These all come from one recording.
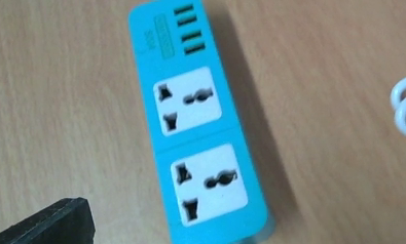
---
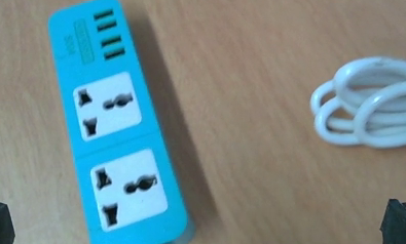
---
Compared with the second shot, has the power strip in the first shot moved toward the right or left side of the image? right
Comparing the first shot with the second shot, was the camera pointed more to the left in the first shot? yes
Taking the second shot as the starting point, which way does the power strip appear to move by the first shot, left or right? right
